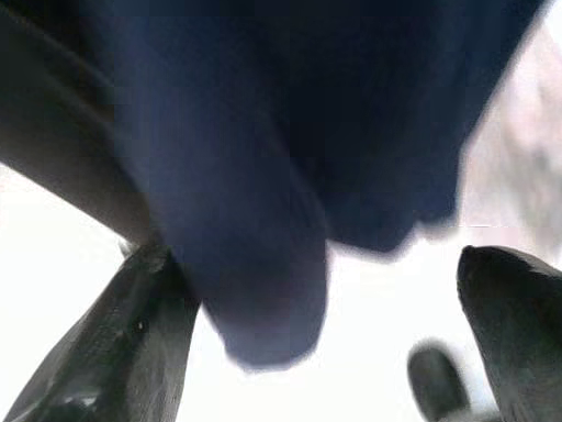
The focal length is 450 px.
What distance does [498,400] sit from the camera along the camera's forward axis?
3.29 inches

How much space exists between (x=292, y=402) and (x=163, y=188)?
64.6cm

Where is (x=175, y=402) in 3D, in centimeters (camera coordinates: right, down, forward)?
(-1.9, 3.4, 8.0)

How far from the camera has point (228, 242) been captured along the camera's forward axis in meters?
0.079

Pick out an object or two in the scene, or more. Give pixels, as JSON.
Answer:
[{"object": "navy garment", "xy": [269, 166]}]

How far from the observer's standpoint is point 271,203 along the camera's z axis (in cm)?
7.9

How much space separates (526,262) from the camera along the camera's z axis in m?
0.084

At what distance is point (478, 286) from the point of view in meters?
0.093

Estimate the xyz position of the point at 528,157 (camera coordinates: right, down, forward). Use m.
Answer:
(0.363, -0.078, 0.638)

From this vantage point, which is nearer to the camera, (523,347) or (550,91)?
(523,347)

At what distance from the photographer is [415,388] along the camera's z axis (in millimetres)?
623

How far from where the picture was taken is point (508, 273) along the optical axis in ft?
0.274

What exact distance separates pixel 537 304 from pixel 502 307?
0.010 metres

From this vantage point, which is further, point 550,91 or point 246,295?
point 550,91

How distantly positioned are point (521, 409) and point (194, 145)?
0.071 m

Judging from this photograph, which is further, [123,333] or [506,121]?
[506,121]

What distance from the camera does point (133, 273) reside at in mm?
72

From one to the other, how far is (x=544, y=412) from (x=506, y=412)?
1.5 centimetres
